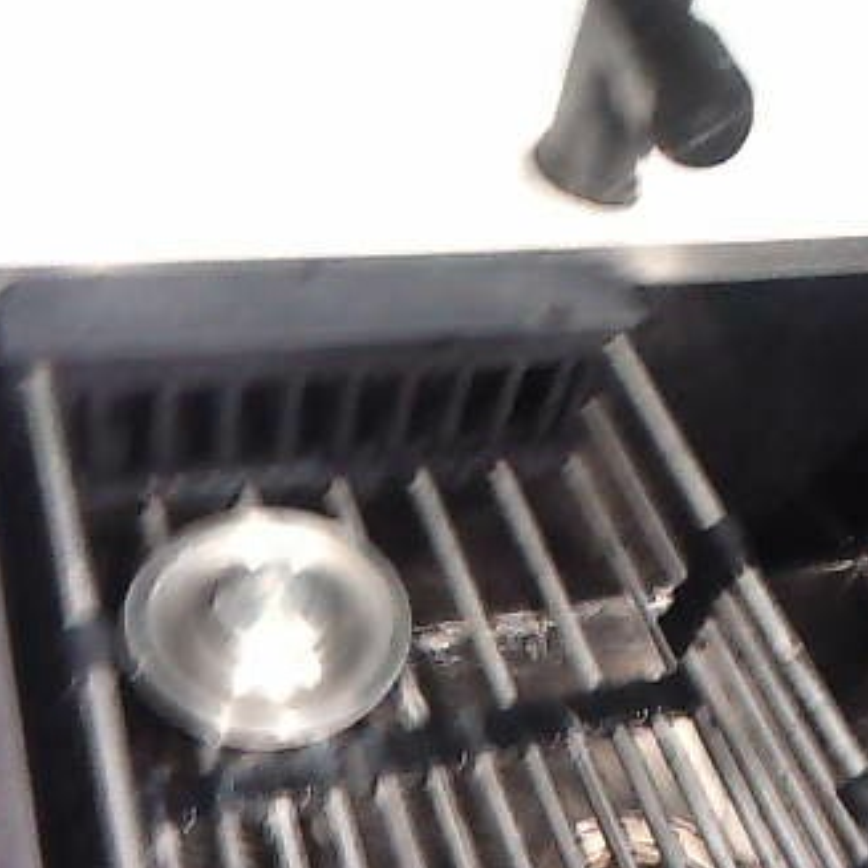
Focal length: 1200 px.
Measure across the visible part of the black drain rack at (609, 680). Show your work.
True size ≈ 19.7 cm
Opposite edges: (93, 802), (807, 663)
Size in pixels = √((807 − 93)² + (802 − 663)²) = 727 px
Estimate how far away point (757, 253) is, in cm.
48.9
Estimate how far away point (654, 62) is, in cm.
38.3
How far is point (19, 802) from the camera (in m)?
0.260
